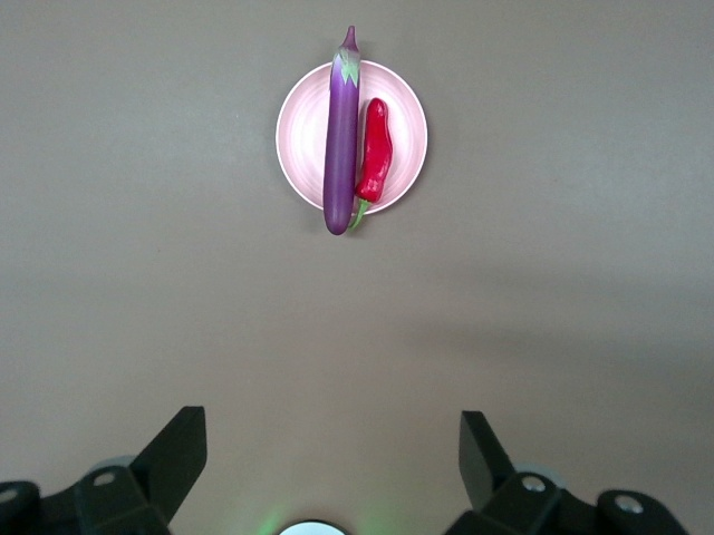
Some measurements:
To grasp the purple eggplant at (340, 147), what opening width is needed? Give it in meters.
Just about 0.037 m.
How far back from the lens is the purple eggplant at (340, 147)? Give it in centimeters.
About 53.4 cm.
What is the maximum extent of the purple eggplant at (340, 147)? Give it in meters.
0.252 m or so.
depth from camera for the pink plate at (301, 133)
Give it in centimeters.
Close to 58.1 cm.
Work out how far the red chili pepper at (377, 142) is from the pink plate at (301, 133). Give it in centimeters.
It comes to 10.8 cm.
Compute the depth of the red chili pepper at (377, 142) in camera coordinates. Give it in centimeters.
I'd estimate 55.0 cm.
